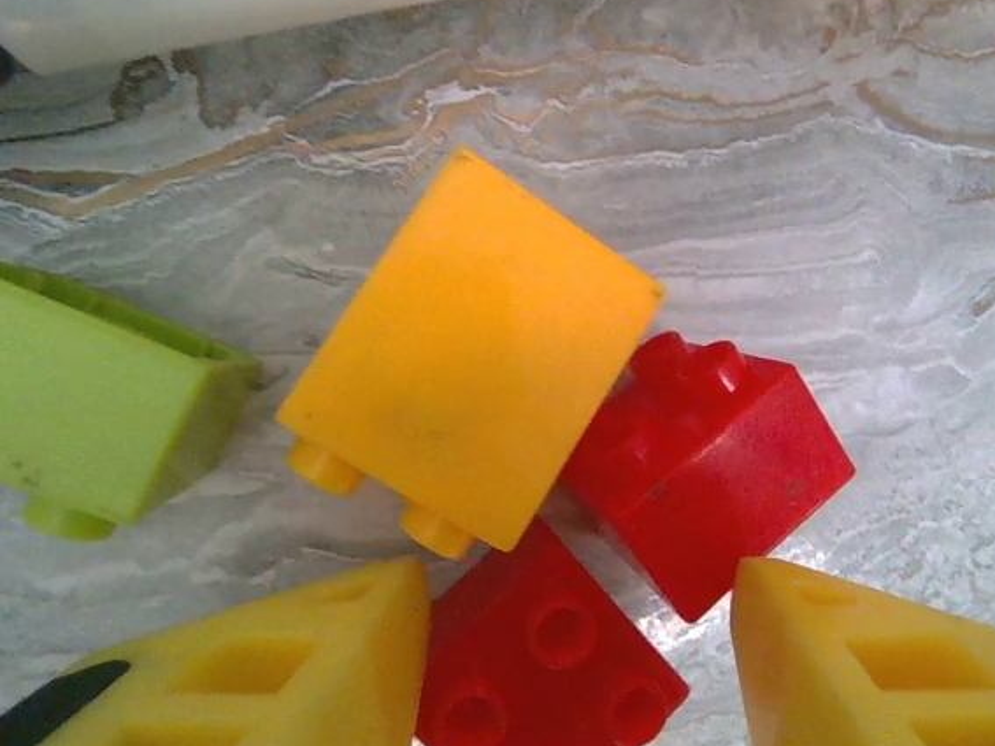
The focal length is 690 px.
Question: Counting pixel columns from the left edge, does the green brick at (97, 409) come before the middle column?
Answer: yes

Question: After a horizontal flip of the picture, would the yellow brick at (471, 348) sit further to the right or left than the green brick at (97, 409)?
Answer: left

